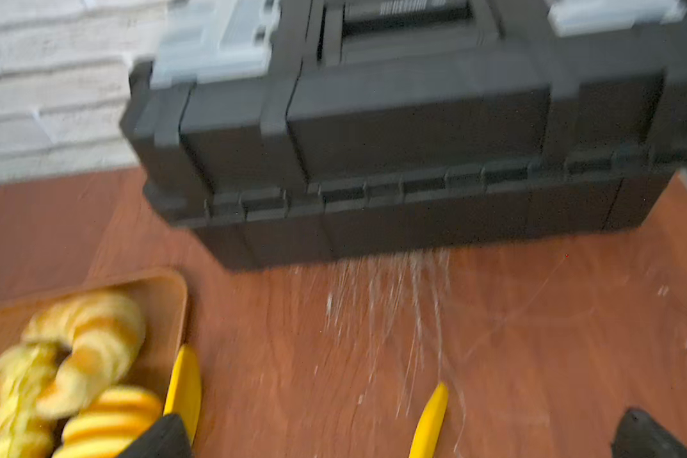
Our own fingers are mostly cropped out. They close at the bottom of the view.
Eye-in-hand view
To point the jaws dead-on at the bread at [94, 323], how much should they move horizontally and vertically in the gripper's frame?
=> 24.1 centimeters to the left, 14.4 centimeters down
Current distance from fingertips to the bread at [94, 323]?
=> Around 33.9 centimeters
